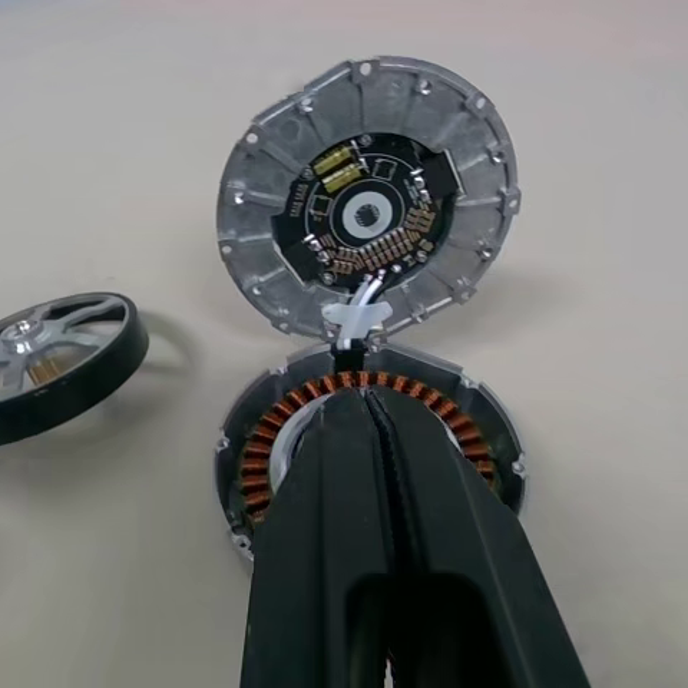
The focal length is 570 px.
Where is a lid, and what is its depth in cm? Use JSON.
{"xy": [376, 175], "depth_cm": 16.6}
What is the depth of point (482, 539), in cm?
6.3
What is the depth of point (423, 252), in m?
0.183
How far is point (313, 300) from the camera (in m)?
0.184
